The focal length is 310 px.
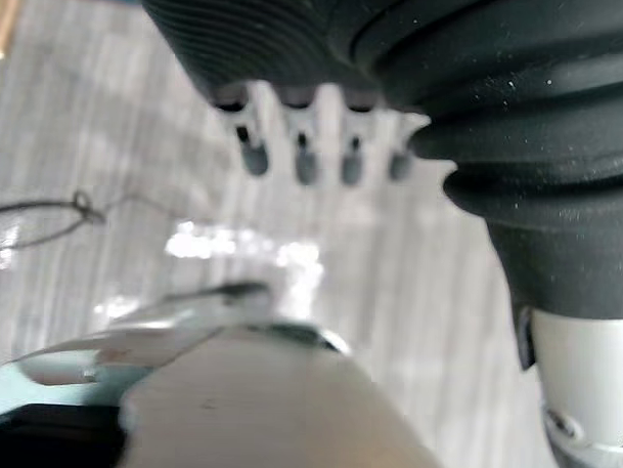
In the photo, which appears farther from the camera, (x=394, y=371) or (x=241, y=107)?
(x=394, y=371)

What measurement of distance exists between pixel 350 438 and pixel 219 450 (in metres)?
0.045

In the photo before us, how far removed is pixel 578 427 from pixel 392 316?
1.622ft

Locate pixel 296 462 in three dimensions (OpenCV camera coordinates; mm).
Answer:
(-5, 74, 98)

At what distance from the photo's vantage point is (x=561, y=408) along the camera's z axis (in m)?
0.111

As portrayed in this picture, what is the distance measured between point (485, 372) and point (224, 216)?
2.002ft

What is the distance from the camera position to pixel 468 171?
7.0 cm

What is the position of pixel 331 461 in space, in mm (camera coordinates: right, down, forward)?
(7, 79, 106)

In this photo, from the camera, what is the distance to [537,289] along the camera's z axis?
0.255 feet

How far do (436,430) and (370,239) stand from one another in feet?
1.336

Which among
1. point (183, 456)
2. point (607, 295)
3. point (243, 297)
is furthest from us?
point (243, 297)

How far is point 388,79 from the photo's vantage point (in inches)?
2.74

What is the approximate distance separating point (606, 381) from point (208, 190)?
527 millimetres

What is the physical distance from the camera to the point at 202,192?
53.1 centimetres

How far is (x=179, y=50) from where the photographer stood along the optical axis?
88 mm

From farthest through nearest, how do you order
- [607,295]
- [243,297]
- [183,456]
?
[243,297], [183,456], [607,295]

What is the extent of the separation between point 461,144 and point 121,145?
57.5 centimetres

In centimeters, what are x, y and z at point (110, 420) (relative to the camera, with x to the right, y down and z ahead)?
(-8.1, 7.5, 12.4)

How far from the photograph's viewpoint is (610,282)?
0.067m

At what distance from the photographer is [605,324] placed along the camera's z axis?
0.078 meters

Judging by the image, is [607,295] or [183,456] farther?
[183,456]

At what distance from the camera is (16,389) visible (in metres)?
0.148

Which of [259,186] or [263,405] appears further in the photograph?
[259,186]
